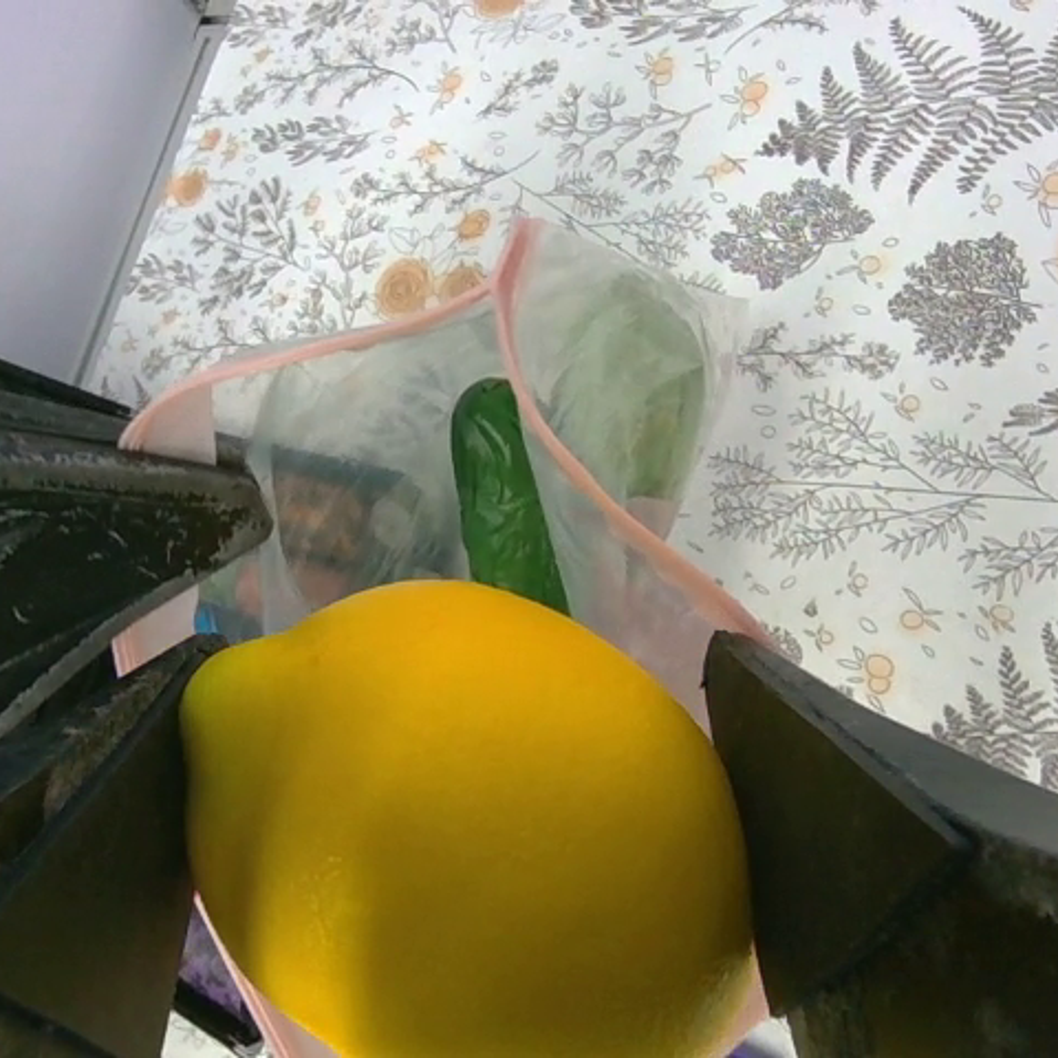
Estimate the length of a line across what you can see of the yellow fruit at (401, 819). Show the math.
Actual span ≈ 6.8 cm
Opposite edges: (188, 819), (737, 819)
Span in the image = 737 - 188 = 549 px
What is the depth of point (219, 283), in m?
0.647
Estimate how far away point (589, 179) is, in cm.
52.9
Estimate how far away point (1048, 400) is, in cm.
39.7
